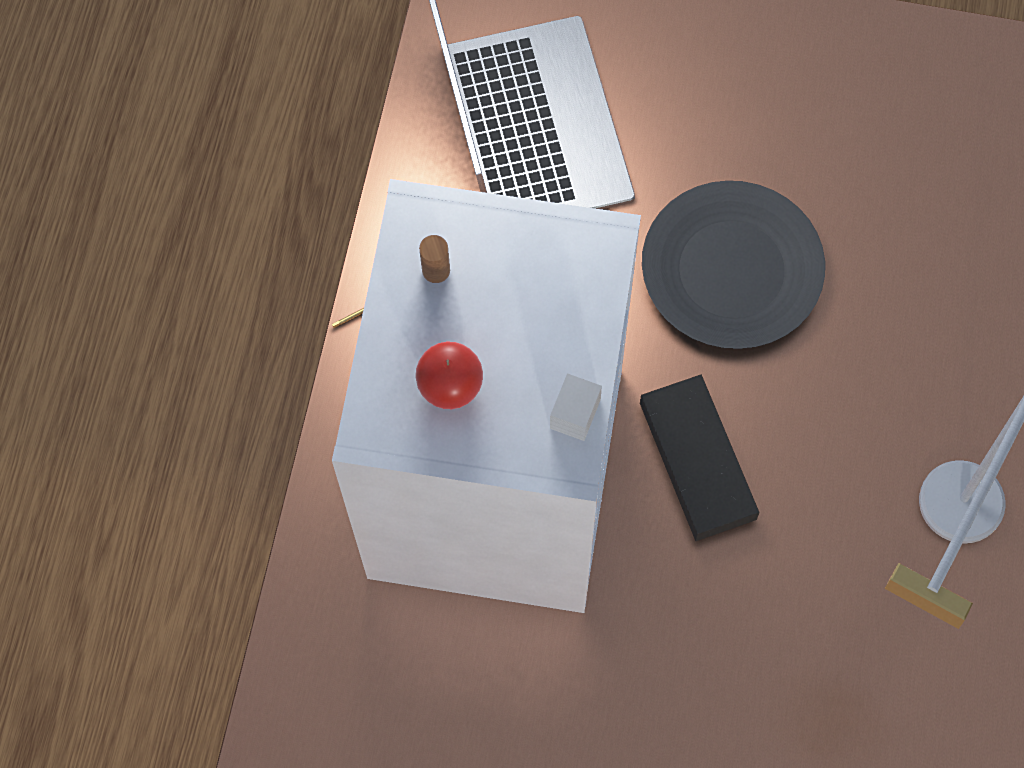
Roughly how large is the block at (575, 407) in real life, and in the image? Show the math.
Actual size ≈ 6.0 cm
Opposite edges: (565, 433), (586, 380)
Size in the image = √((586 − 565)² + (433 − 380)²) = 57 px
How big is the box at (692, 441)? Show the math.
Actual size ≈ 20.7 cm
Opposite edges: (670, 385), (728, 529)
Size in the image = √((728 − 670)² + (529 − 385)²) = 155 px
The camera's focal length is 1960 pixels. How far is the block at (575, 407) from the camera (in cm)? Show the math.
Depth = focal length × actual size ÷ size in the image = 1960 × 6.0 ÷ 57 = 206.3 cm
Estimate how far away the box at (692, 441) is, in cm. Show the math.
Depth = focal length × actual size ÷ size in the image = 1960 × 20.7 ÷ 155 = 261.8 cm
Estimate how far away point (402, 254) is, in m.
2.165
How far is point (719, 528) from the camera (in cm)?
253.0
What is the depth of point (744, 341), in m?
2.626
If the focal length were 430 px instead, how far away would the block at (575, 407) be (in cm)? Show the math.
Depth = focal length × actual size ÷ size in the image = 430 × 6.0 ÷ 57 = 45.3 cm
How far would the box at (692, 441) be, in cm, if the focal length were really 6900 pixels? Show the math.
Depth = focal length × actual size ÷ size in the image = 6900 × 20.7 ÷ 155 = 921.5 cm
